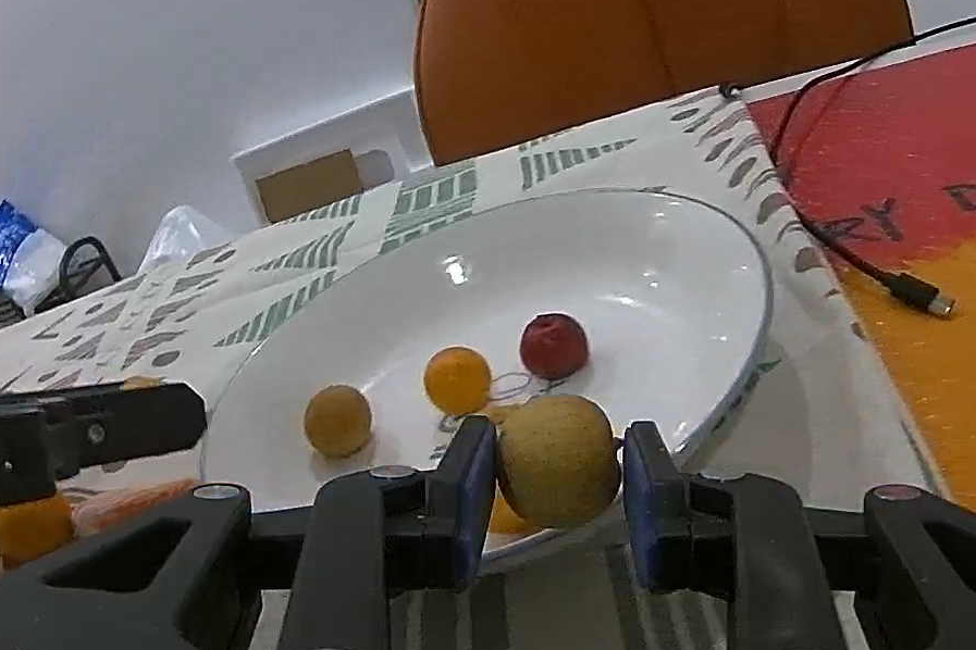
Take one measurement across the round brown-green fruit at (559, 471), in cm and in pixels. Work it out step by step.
Real span ≈ 2.2 cm
Opposite edges: (554, 396), (563, 528)
Span in pixels = sqrt((563 - 554)^2 + (528 - 396)^2) = 132 px
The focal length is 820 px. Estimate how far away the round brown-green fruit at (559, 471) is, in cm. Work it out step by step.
Depth = focal length * real span / span in pixels = 820 * 2.2 / 132 = 13.7 cm
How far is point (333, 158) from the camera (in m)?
1.762
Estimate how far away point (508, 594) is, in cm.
22.0
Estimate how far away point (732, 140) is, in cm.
41.3
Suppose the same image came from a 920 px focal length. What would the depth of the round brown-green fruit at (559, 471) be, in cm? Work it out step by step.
Depth = focal length * real span / span in pixels = 920 * 2.2 / 132 = 15.3 cm
